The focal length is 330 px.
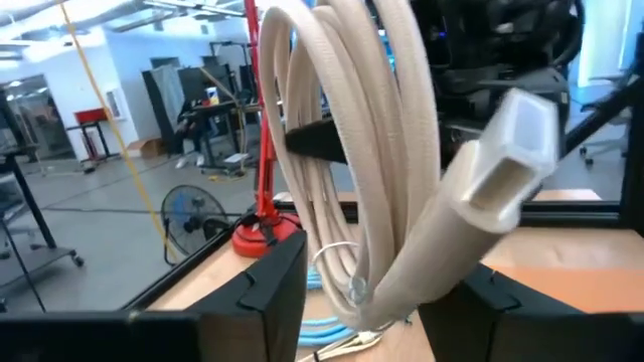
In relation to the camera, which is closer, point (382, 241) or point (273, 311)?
point (273, 311)

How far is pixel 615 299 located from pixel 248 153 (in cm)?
511.8

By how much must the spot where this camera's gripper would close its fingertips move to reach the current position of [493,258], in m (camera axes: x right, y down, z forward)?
(0.262, 0.101, 0.414)

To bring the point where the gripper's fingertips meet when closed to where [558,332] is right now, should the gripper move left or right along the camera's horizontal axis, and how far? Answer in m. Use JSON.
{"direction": "right", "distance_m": 0.023}

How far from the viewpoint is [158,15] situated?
5252 millimetres

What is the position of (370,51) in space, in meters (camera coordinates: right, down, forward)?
(0.012, -0.034, 0.083)

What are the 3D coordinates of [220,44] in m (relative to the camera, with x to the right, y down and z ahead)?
(-1.711, -2.302, 5.336)

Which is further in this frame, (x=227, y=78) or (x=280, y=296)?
(x=227, y=78)

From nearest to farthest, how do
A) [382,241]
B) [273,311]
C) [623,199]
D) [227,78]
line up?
[273,311], [382,241], [623,199], [227,78]

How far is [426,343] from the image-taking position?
383 millimetres

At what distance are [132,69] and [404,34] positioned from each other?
258.94 inches

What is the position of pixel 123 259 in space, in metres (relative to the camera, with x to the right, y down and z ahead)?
(-1.684, 0.631, 2.700)

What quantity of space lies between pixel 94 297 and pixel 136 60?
458.3 cm

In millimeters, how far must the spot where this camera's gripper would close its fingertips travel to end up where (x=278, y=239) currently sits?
539

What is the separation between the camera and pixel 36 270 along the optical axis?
267.4cm

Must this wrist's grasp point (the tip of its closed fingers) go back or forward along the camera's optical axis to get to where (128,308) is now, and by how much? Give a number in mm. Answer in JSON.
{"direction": "forward", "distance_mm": 403}

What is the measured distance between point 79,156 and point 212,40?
10.144 feet

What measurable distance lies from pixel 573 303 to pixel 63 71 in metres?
7.143

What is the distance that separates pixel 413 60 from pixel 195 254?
2.157 feet

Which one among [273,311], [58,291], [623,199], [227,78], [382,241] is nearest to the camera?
[273,311]

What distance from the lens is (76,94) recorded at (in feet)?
18.099

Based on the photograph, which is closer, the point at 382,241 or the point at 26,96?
the point at 382,241

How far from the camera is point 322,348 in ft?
1.285

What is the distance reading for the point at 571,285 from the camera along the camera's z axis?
426 mm

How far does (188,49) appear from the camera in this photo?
17.917 feet

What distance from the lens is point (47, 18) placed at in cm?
513.1

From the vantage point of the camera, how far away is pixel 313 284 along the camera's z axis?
0.507 metres
